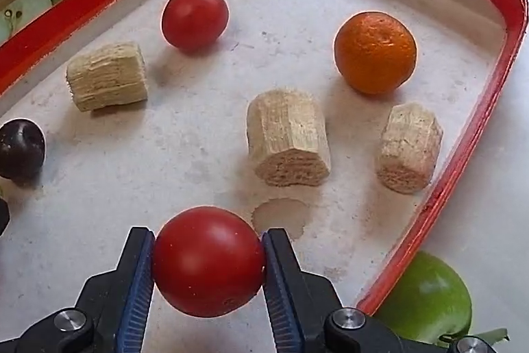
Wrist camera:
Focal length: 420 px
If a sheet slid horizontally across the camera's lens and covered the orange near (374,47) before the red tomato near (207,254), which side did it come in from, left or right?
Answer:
Right.
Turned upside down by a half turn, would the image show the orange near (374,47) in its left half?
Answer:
Yes.
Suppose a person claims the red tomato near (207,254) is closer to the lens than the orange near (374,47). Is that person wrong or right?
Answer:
Right.
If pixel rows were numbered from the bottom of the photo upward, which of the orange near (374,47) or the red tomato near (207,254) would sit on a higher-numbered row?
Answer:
The orange.
